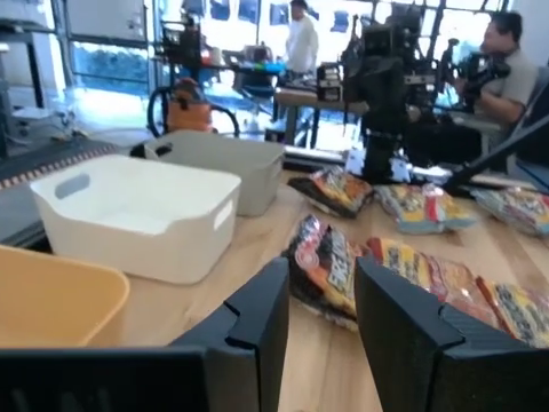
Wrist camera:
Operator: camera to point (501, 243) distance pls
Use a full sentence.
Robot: Point (501, 243) is at a depth of 21.3 inches.
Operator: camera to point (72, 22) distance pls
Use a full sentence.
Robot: Point (72, 22) is at a depth of 150.8 inches.
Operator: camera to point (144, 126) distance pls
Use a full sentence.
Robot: Point (144, 126) is at a depth of 146.8 inches.
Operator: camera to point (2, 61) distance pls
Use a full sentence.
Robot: Point (2, 61) is at a depth of 135.3 inches.
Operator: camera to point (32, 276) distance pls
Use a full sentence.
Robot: Point (32, 276) is at a depth of 11.0 inches.
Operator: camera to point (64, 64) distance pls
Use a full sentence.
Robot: Point (64, 64) is at a depth of 153.3 inches.
